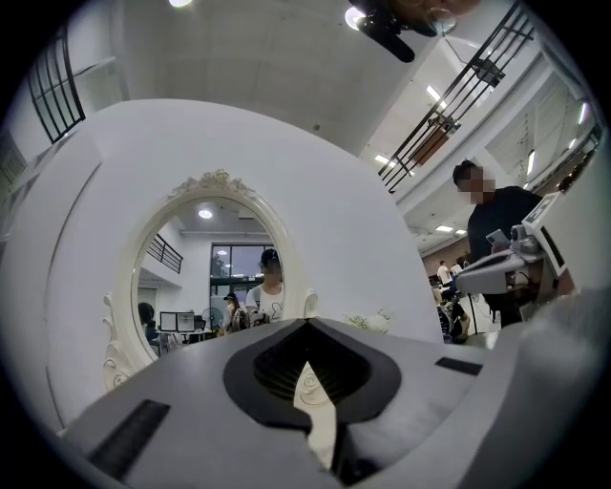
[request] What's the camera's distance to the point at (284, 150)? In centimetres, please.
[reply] 73.1
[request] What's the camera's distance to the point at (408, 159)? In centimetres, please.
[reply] 249.9
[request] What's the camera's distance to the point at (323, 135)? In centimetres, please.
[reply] 379.6
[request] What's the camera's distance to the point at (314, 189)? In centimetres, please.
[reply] 65.1
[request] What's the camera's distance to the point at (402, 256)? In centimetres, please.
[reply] 66.8
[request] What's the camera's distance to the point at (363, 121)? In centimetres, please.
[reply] 329.2
